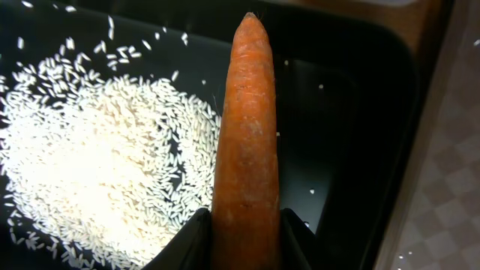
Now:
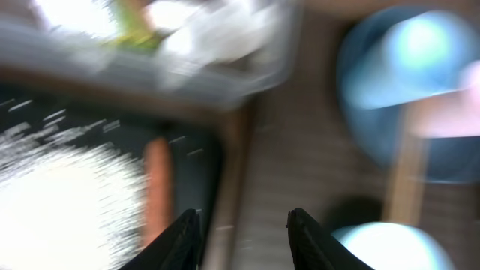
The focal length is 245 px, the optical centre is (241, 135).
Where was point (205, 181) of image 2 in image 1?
[330, 143]
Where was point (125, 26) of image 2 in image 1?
out of view
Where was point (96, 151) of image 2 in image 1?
[159, 83]
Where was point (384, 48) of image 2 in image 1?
out of view
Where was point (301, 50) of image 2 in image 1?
out of view
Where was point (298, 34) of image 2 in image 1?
out of view
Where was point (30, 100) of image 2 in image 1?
[76, 6]
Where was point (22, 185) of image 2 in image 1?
[74, 126]
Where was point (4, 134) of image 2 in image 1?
[52, 55]
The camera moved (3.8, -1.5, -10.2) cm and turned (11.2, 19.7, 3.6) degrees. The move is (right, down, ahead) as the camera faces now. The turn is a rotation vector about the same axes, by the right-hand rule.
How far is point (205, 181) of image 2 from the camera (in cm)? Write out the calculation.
Match in image 1: (330, 143)
Lens distortion: small
Without the rotation = (330, 143) rotated by (-11.2, -19.7, -3.6) degrees = (245, 187)
Parallax in x = 245 − 205 = 40 px
Pixels from centre = 245 − 241 = 4 px
Depth = (focal length × move right − pixels from centre × move ahead) ÷ parallax = (245 × 3.8 − 4 × (-10.2)) ÷ 40 = (931 − (-40.8)) ÷ 40 = 971.8 ÷ 40 = 24.3 cm
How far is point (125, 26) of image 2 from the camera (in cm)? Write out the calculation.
Match in image 1: out of view, so can't triangulate
Depth by eye ≈ 19.7 cm
